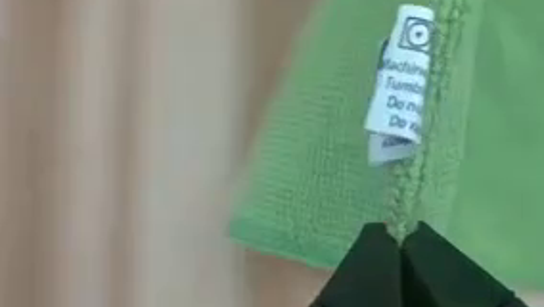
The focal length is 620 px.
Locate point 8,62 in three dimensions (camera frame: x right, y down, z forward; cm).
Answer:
(-9.5, -3.3, 23.2)

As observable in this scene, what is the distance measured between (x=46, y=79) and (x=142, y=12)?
42 mm

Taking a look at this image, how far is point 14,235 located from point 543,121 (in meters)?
0.191

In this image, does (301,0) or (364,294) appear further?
(301,0)

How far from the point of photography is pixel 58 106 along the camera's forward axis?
22.9 centimetres

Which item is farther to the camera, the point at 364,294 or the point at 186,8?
the point at 186,8

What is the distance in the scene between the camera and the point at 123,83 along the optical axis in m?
0.230

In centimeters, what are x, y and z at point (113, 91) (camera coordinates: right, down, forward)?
(-5.6, -2.3, 22.9)

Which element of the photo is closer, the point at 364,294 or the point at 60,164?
the point at 364,294

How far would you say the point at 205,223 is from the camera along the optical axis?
22.0 centimetres

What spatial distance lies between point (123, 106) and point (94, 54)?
0.074 feet

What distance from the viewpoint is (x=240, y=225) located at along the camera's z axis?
0.718 ft

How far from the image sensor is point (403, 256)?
0.294ft

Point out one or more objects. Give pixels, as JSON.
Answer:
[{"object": "white care label", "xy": [403, 79]}]

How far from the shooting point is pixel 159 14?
234 mm

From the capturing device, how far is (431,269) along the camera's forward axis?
8.4 cm

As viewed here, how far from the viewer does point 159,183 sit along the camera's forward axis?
223 millimetres
